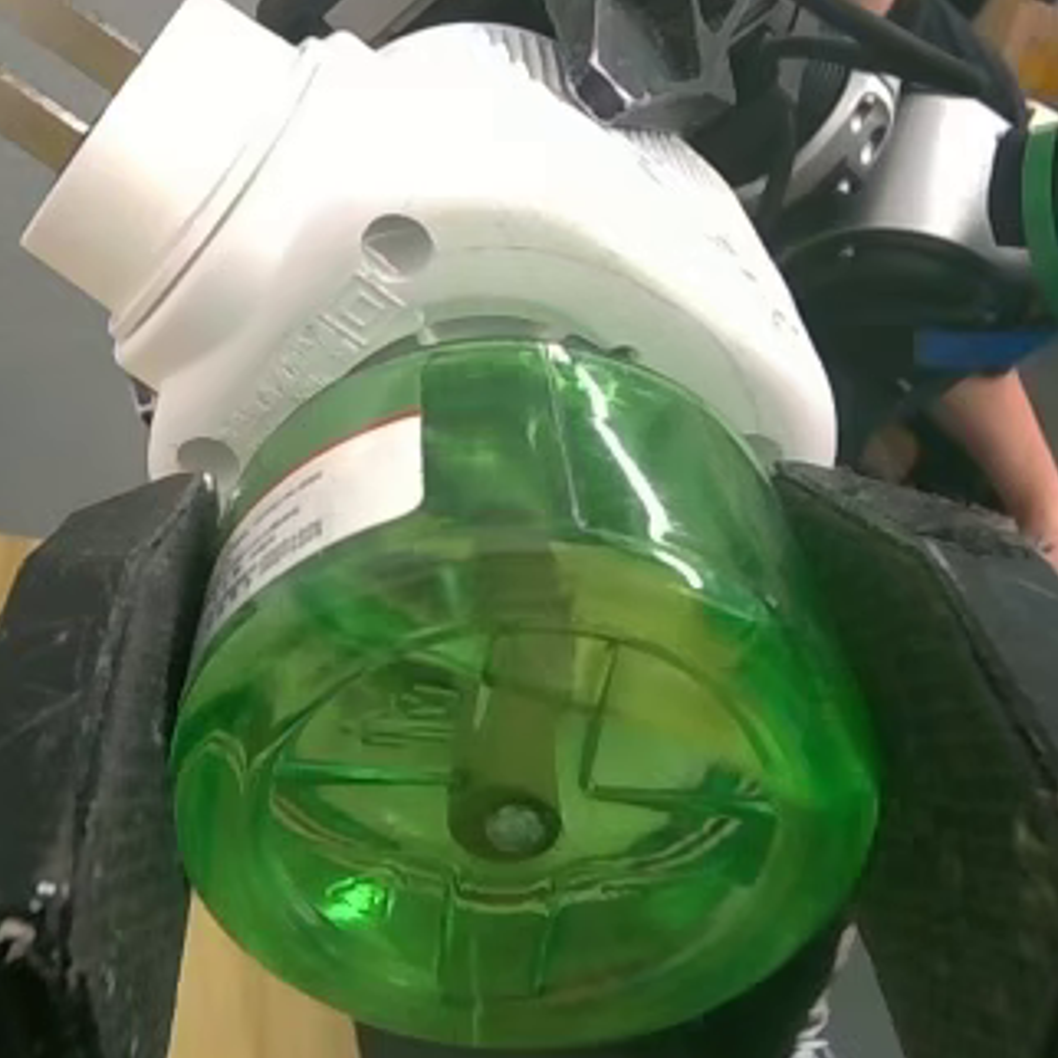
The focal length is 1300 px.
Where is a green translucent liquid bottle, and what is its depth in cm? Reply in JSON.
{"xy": [530, 783], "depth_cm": 8.0}
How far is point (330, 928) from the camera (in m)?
0.085
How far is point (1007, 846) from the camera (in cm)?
6.3
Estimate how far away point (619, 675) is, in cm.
7.6
